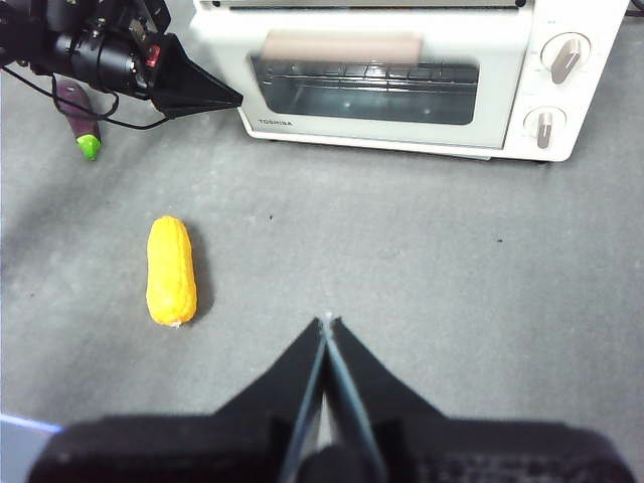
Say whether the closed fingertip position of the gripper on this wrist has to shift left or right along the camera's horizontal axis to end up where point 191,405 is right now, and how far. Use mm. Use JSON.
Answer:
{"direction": "left", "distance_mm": 124}

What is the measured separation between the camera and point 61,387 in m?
0.436

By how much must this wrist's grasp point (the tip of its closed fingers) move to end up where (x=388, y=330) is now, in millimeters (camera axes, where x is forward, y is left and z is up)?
(288, -55, -58)

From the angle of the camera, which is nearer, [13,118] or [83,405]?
[83,405]

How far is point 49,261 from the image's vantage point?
20.63 inches

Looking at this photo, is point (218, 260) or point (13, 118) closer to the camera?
point (218, 260)

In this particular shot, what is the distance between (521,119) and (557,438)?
0.433 m

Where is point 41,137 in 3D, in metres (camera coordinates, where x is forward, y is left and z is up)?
(0.648, 0.410, 0.146)

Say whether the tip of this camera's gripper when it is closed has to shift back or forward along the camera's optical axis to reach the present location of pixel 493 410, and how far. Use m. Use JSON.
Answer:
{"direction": "forward", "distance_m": 0.239}

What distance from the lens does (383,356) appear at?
40.9cm

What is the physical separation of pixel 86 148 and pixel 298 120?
0.293m

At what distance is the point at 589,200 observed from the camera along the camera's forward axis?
0.470 metres

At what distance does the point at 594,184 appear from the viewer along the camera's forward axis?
479mm

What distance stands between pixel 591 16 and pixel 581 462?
38.7 cm

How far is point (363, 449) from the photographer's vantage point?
0.263ft

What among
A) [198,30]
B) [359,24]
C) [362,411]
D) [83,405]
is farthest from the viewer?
[198,30]

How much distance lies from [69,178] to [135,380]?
311 millimetres

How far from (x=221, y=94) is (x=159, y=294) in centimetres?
21.8

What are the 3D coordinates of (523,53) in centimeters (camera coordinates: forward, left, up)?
(38.2, -16.2, 15.6)

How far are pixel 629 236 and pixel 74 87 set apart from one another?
0.722 meters

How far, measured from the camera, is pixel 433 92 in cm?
44.1

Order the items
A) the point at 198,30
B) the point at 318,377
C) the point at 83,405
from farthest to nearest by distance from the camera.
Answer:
the point at 198,30 > the point at 83,405 > the point at 318,377

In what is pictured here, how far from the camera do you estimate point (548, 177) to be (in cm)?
49.2

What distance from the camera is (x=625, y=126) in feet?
1.692

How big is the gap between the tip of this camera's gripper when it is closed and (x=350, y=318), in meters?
0.304

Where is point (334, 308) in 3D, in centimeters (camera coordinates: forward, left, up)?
(44.2, -0.5, -6.7)

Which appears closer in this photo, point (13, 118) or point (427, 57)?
point (427, 57)
